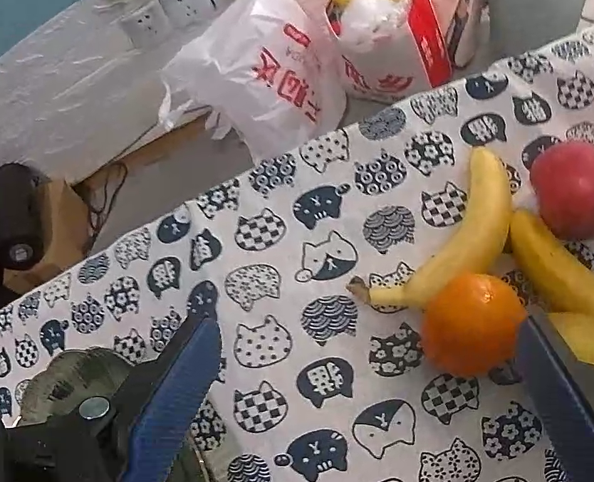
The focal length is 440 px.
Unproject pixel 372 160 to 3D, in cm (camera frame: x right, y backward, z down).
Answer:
(6.2, -35.2, -6.6)

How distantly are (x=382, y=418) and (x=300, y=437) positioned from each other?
0.056 meters

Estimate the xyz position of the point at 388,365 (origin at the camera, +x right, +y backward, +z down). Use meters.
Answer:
(0.061, -0.291, 0.088)

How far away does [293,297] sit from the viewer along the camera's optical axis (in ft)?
1.056

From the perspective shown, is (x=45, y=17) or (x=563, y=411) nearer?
(x=563, y=411)

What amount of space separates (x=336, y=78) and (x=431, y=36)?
0.710 feet

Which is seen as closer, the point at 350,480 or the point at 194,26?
the point at 350,480

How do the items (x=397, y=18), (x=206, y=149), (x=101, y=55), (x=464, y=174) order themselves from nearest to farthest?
(x=464, y=174), (x=397, y=18), (x=101, y=55), (x=206, y=149)

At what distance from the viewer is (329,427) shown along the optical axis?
276 mm

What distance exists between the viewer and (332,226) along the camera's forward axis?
34.3 centimetres

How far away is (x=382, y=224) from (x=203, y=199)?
155 millimetres

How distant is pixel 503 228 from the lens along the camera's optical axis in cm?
28.7

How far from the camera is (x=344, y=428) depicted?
0.900 ft

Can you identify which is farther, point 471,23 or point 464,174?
point 471,23

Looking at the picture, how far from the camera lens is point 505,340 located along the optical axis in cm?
23.6

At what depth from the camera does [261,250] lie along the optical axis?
1.138 feet

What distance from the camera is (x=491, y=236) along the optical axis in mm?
284

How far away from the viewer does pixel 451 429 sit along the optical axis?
262 mm

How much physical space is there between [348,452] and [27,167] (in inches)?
37.52

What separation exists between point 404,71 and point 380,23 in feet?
0.367

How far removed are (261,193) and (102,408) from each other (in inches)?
11.59

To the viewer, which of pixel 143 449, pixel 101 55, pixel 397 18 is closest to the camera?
pixel 143 449

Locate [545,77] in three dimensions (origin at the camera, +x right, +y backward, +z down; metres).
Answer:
(0.220, -0.325, -0.145)
